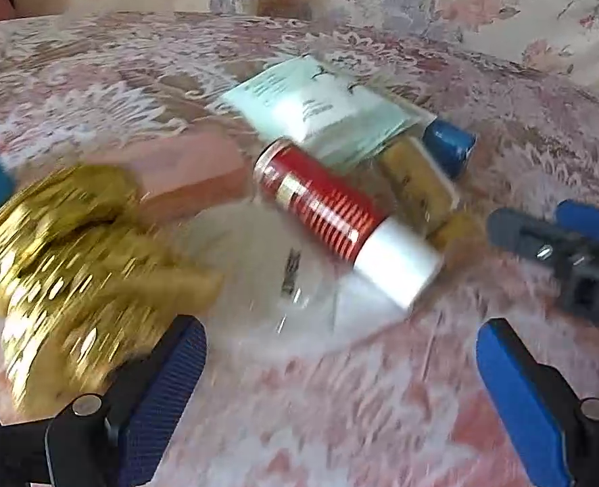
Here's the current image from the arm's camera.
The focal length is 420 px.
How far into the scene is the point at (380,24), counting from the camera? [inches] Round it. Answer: 28
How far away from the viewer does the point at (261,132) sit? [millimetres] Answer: 302
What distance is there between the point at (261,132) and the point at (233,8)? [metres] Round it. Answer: 0.41
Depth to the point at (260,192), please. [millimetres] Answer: 254
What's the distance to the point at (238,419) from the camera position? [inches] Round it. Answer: 7
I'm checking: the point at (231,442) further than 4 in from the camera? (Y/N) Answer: Y
